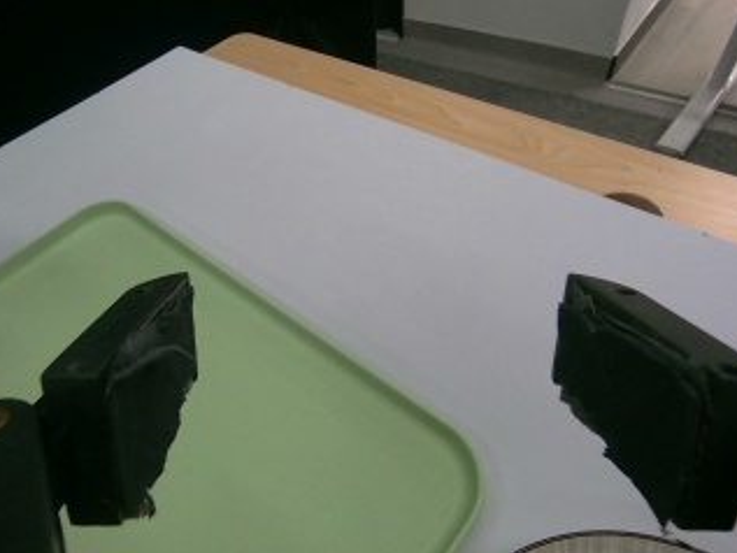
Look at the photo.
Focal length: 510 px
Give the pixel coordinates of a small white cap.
Small white cap not visible
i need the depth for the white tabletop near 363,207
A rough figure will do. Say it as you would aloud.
Forty centimetres
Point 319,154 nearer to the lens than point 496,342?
No
